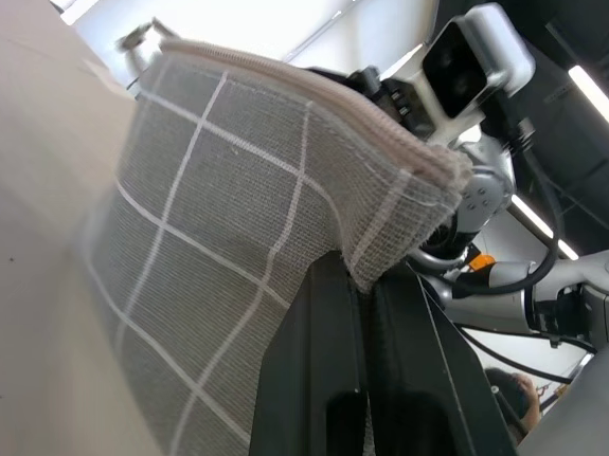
With point 57,448 set to zero depth, point 43,284 sits at 4.8 cm.
The estimated depth of point 418,236 from the camera is 7.5 cm.
In camera coordinates, point 282,280 has a depth of 10.8 cm.
Between point 145,286 and point 187,422, the greater distance from the camera belongs to point 145,286.
Relative to the camera, point 539,427 sits at a depth of 30.1 cm.
